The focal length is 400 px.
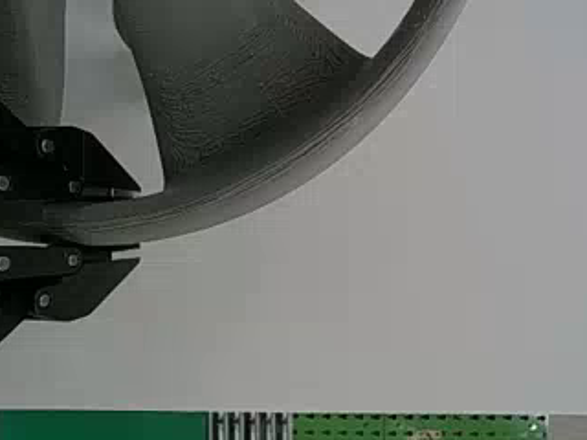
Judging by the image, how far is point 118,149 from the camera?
1.095ft

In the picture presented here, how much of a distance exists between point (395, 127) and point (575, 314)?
0.697 feet

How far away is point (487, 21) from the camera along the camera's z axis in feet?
1.067

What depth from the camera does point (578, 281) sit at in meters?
0.317

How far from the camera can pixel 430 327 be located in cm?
32.1

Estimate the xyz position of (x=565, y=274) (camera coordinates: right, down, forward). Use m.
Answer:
(0.223, 0.044, 0.318)

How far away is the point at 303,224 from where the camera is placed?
1.073ft

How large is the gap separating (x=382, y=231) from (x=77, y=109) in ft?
0.905

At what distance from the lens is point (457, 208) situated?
1.059 ft

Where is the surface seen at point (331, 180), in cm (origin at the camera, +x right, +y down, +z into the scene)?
(3.1, -3.3, 32.7)

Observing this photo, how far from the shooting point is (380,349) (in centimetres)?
32.2

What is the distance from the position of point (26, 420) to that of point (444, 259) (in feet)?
1.362

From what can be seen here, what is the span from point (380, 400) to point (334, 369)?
0.045m

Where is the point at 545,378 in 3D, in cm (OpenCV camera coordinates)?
(20.6, 13.0, 31.6)

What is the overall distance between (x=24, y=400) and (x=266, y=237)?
246 millimetres

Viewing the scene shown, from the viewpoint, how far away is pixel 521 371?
0.317 m

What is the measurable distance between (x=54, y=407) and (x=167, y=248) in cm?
16.6

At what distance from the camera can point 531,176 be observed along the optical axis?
1.054 feet
